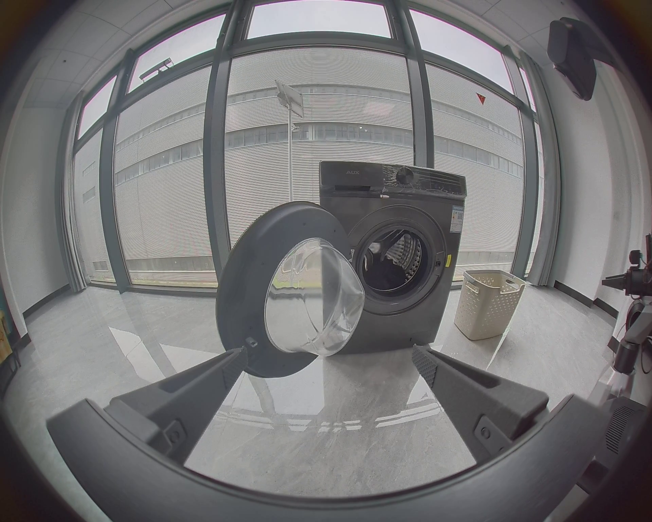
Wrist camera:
| the lamp post at (290,150) distance to camera | 105 cm. |
| pixel (224,309) range from camera | 26 cm. |
| pixel (339,138) range from camera | 105 cm. |
| range delta pixel (229,201) minus pixel (402,168) | 63 cm. |
| pixel (166,257) z-depth | 126 cm. |
| camera-to-pixel (421,139) distance | 97 cm. |
| distance from pixel (402,168) to the lamp post at (290,150) | 84 cm. |
| camera range to pixel (213,192) | 101 cm. |
